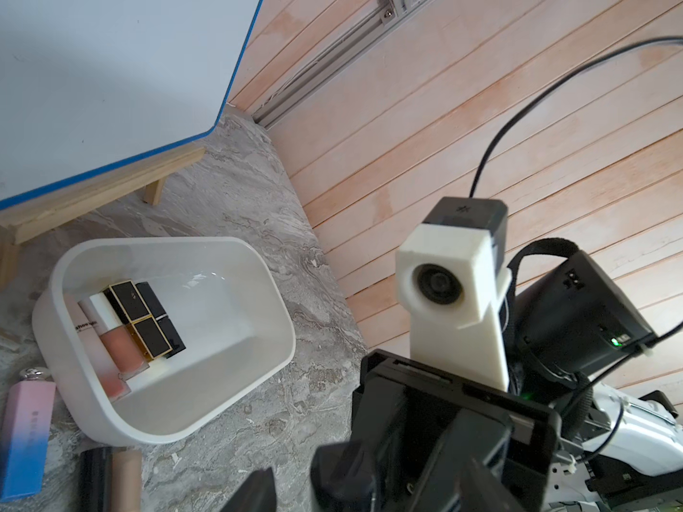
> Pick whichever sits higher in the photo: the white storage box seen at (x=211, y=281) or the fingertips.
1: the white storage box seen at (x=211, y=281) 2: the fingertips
1
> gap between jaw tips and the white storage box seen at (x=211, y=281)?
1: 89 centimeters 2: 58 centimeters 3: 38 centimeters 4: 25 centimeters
3
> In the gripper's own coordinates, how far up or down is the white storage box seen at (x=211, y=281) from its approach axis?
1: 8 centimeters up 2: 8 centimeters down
2
